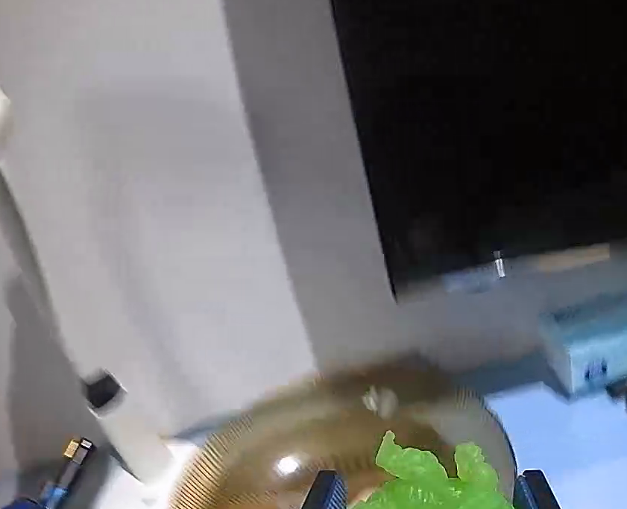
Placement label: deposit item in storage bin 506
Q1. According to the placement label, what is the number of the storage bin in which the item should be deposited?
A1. The item should be deposited in storage bin 506.

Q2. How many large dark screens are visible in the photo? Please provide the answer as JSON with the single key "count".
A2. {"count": 1}

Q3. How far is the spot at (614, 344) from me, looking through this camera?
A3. 35.9 cm

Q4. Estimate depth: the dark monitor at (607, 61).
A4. 25.3 cm

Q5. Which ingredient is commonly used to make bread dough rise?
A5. Yeast

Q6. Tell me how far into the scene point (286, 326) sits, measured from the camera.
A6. 46.0 cm

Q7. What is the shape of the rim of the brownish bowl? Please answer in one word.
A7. Round

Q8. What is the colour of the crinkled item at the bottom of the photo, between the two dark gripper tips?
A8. The crinkled item is bright green.

